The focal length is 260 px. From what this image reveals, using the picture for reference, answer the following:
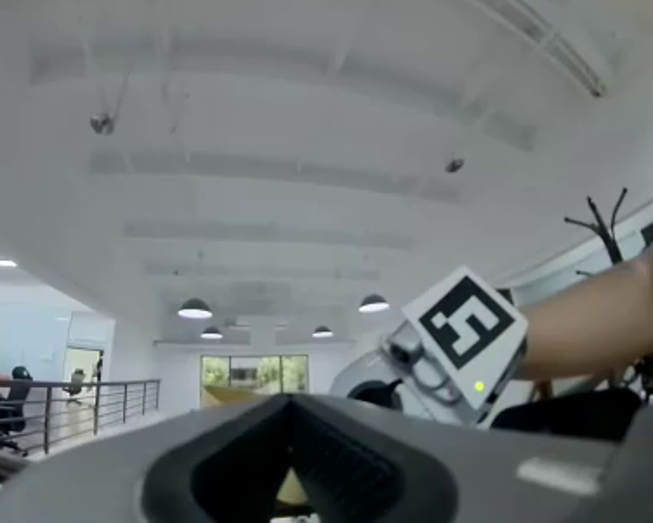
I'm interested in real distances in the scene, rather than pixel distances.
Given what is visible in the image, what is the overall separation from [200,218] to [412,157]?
3.573m

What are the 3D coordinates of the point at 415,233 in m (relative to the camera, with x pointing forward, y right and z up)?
(5.607, 1.917, 0.590)

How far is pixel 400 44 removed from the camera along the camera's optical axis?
2.231 meters

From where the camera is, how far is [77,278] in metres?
2.906

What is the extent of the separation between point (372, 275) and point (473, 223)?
2.579 meters

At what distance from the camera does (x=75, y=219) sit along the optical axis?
270.8 centimetres

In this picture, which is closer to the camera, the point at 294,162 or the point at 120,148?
the point at 120,148

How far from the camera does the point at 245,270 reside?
548.4 cm

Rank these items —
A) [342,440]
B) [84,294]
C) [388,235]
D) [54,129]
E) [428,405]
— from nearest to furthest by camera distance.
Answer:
[342,440] → [428,405] → [54,129] → [84,294] → [388,235]

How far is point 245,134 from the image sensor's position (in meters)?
3.008

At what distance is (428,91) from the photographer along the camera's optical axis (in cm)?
275.5

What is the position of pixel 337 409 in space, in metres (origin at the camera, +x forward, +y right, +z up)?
(0.091, 0.006, -0.055)

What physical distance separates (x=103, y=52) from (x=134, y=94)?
0.557 m

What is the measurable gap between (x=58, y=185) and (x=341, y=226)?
15.245 ft

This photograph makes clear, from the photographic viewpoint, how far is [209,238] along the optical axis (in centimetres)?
435.1

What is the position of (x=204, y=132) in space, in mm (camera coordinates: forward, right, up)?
(2829, -1468, 1625)

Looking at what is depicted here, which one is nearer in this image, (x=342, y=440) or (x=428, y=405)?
(x=342, y=440)

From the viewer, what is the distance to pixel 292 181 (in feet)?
12.520

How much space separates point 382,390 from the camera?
213mm

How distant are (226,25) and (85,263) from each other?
388.7 centimetres

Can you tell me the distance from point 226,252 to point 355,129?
3.326 m

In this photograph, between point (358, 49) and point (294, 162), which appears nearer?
point (358, 49)

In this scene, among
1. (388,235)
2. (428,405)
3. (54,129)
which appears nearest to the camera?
(428,405)
